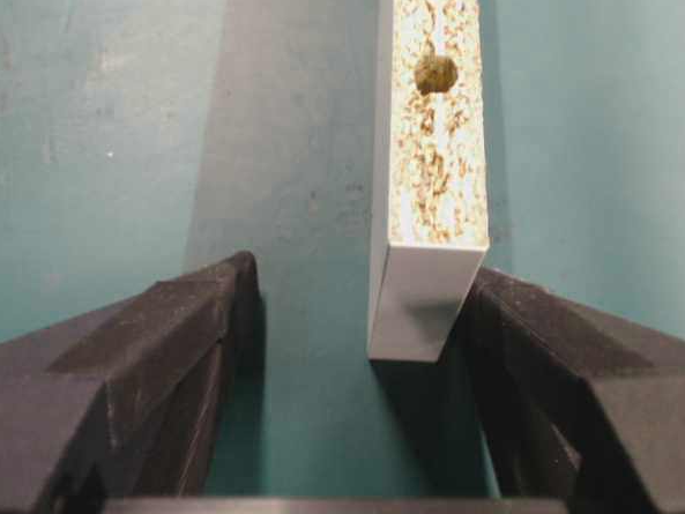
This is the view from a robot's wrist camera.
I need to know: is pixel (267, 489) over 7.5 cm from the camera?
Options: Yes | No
Yes
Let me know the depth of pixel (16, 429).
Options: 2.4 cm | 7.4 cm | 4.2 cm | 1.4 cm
7.4 cm
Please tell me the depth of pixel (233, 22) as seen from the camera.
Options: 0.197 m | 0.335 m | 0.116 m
0.197 m
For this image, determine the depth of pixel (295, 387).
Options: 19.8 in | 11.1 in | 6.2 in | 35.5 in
6.2 in
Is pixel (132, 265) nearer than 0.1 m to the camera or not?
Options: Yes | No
No
